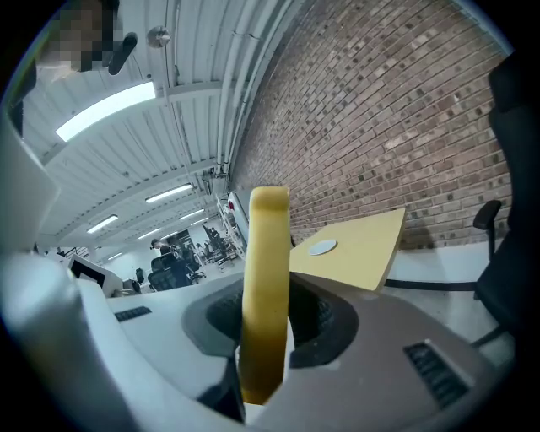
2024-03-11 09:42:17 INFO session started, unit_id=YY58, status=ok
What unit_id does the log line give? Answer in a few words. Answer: YY58
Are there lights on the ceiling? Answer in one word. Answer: Yes
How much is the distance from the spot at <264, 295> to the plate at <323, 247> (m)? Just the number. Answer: 0.62
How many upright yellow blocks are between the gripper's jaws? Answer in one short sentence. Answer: There is one yellow block between the jaws.
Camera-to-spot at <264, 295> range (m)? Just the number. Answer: 0.07
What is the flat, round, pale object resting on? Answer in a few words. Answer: A yellowish tabletop
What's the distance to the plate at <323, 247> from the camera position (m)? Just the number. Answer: 0.61
